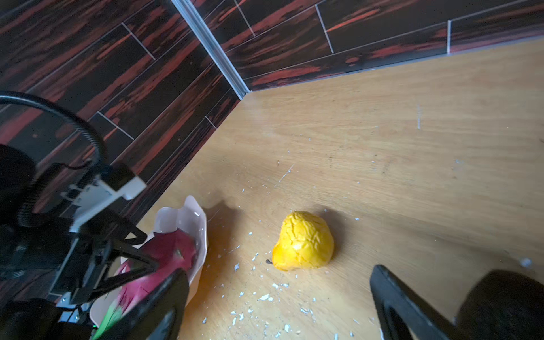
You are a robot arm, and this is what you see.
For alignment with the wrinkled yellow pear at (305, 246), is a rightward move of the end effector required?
yes

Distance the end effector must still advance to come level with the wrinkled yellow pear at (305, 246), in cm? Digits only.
8.8

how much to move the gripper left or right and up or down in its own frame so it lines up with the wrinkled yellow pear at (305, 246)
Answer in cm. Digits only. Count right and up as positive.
2.8, -7.4

